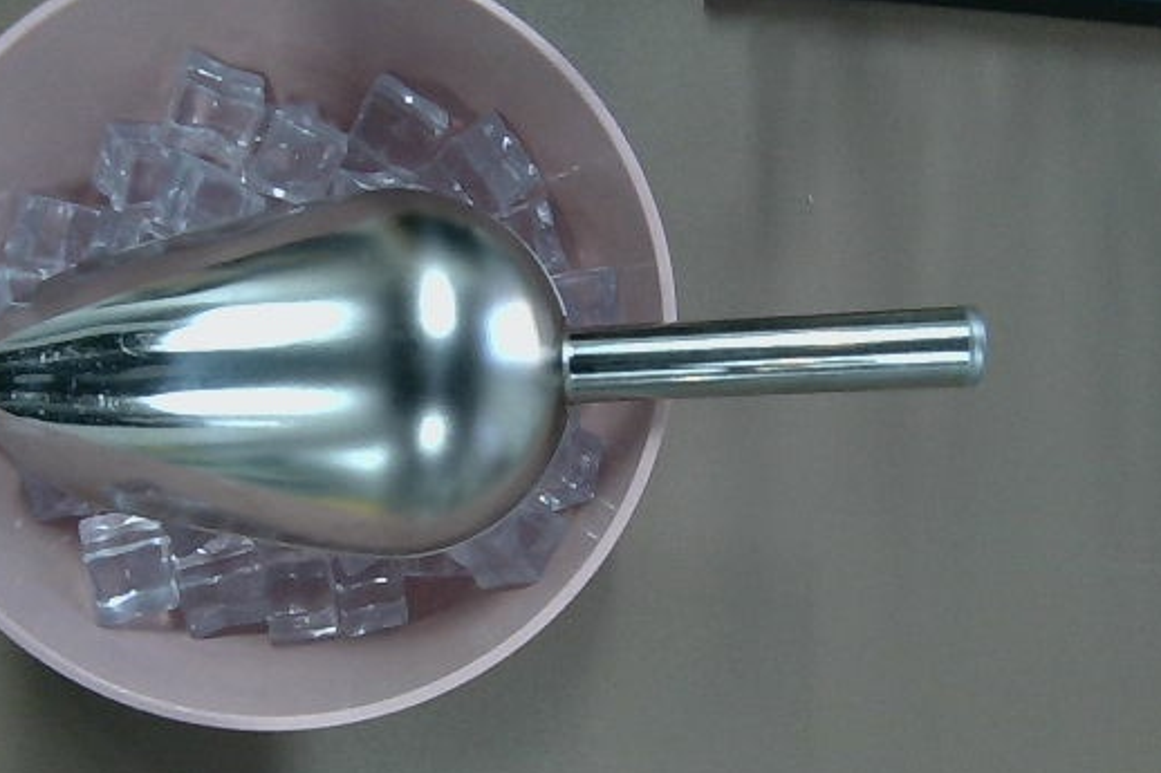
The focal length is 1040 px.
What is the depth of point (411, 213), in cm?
25.0
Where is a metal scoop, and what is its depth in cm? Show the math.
Pixel: (346, 375)
Edges: (440, 197), (515, 502)
Size in pixels = sqrt((515 - 440)^2 + (502 - 197)^2) = 314 px
Real size ≈ 7.7 cm
Depth = focal length * real size / size in pixels = 1040 * 7.7 / 314 = 25.5 cm
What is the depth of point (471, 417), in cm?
24.7
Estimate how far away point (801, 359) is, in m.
0.240
